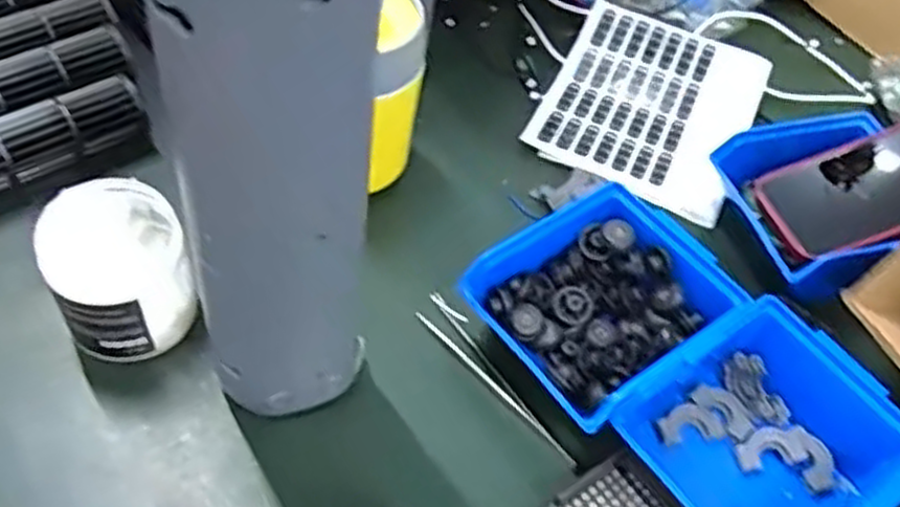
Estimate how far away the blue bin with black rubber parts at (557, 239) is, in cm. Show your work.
Endpoints: (558, 404), (719, 267)
Real size ~ 13.0 cm
Size in pixels = sqrt((719 - 558)**2 + (404 - 267)**2) = 211 px
Focal length ~ 800 px
Depth = focal length * real size / size in pixels = 800 * 13.0 / 211 = 49.3 cm
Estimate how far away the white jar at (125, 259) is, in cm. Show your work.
Endpoints: (115, 177), (115, 362)
Real size ~ 10.7 cm
Size in pixels = 362 - 177 = 185 px
Depth = focal length * real size / size in pixels = 800 * 10.7 / 185 = 46.3 cm
